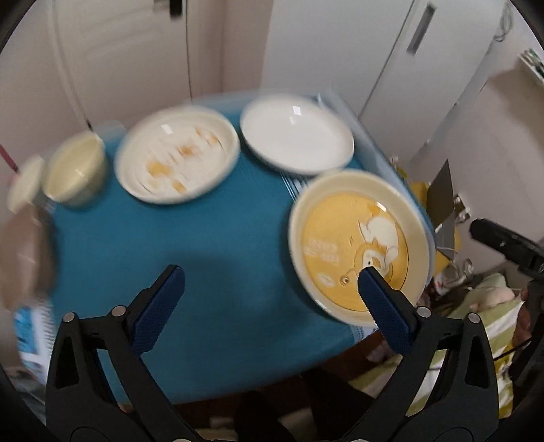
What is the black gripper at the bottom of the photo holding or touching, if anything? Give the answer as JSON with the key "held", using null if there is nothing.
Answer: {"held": null}
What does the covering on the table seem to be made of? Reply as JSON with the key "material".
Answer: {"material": "fabric"}
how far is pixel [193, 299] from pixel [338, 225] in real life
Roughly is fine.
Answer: 20 centimeters
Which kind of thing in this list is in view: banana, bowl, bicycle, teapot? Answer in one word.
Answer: Bowl
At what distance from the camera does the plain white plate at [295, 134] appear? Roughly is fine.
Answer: 32 centimeters
